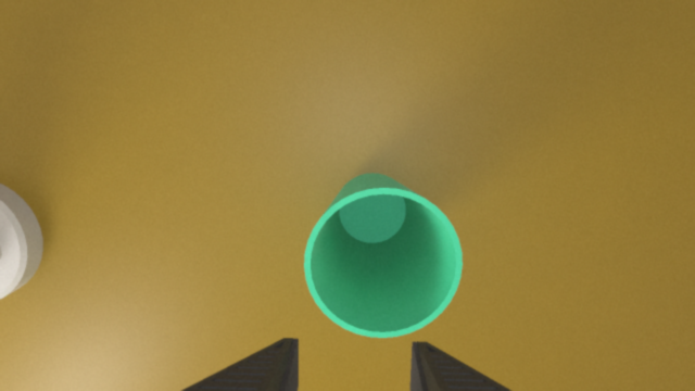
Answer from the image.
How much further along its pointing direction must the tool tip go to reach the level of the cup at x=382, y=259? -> approx. 0.185 metres
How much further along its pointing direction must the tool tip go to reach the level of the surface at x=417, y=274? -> approx. 0.145 metres
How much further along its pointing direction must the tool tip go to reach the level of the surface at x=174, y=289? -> approx. 0.214 metres
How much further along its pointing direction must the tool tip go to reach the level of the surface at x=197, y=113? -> approx. 0.213 metres
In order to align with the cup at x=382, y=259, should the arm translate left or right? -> right
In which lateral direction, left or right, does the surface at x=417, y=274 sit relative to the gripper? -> right
